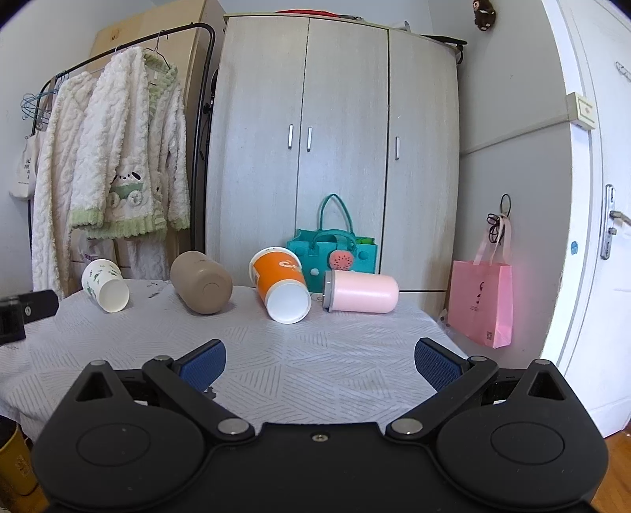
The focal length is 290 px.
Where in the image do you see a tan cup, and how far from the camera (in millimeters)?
(202, 287), 371 millimeters

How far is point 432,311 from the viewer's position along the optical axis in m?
1.266

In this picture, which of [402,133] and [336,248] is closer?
[336,248]

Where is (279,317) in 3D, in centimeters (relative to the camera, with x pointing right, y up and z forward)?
(-5.0, -5.4, 38.3)

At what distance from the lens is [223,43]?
0.906m

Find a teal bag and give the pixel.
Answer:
[333, 253]

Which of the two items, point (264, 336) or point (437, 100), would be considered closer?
point (264, 336)

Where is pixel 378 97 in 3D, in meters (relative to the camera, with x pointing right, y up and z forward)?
(0.247, 0.728, 1.024)

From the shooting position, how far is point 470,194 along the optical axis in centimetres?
109.8

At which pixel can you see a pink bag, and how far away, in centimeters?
(481, 304), 86.9 centimeters

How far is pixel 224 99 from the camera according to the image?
960 mm

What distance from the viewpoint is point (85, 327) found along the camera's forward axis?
294mm

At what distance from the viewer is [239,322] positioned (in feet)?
1.248

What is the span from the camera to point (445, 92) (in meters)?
1.042

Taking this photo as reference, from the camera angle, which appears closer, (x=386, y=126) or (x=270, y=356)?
(x=270, y=356)

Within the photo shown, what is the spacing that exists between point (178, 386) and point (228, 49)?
130.6cm

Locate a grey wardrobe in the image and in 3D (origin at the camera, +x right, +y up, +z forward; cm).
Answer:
[335,158], at (6.9, 45.2, 106.9)

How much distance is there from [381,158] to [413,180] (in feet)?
0.547

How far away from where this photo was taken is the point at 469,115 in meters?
1.041

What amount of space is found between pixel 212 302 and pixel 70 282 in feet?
4.402

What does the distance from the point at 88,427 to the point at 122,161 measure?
0.891 metres

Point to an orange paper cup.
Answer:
(281, 290)

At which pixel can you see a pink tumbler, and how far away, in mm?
(361, 292), 432 mm
